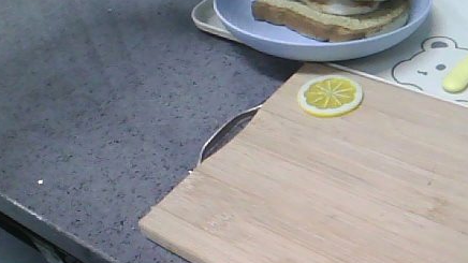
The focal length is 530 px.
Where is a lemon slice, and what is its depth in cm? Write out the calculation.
Pixel: (327, 96)
Edge pixels: (297, 96), (362, 96)
Size in pixels = 362 - 297 = 65 px
True size ~ 5.8 cm
Distance from the camera = focal length * true size / size in pixels = 530 * 5.8 / 65 = 47.3 cm
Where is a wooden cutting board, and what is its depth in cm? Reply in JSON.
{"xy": [364, 221], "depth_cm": 38.0}
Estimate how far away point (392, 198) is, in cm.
39.2
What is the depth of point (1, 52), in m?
0.611
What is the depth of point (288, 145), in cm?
44.0
